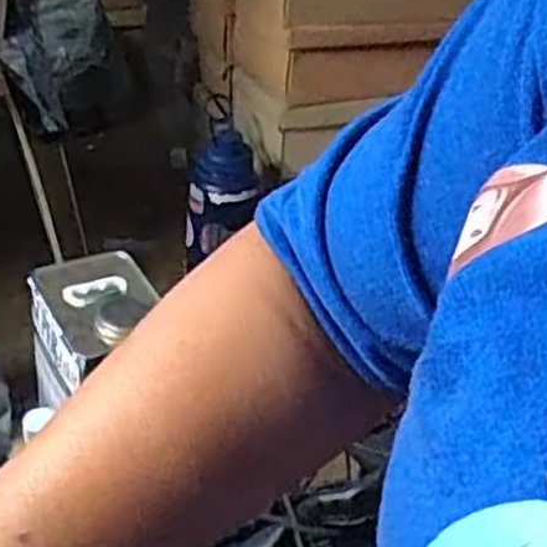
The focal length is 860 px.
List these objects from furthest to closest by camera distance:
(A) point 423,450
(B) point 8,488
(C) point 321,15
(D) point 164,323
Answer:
(C) point 321,15, (D) point 164,323, (B) point 8,488, (A) point 423,450

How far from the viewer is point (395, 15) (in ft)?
3.667

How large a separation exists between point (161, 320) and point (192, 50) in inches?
48.59

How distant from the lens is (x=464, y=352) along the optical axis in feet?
0.627

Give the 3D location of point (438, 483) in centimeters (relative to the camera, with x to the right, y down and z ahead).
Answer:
(3.6, 4.5, 19.0)

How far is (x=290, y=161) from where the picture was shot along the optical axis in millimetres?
1155

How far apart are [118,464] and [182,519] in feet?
0.104

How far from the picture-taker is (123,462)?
11.61 inches

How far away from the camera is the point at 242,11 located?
119.5cm

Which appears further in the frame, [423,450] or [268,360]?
[268,360]

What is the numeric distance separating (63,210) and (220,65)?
317mm

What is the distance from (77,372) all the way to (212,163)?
0.348 meters

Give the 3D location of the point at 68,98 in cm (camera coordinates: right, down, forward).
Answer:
(-36.2, -31.0, 153.6)

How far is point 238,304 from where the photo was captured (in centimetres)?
32.5

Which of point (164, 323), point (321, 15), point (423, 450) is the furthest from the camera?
point (321, 15)

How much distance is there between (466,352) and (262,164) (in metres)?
0.951

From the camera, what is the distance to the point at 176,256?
128.9 cm

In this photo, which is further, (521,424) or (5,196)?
(5,196)

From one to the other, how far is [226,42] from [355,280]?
1022 millimetres

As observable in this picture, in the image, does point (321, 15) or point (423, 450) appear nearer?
point (423, 450)

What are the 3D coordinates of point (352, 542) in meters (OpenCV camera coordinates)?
(0.055, 0.184, 0.610)

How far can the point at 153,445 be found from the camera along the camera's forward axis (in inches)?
11.70

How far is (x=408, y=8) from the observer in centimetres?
112.3
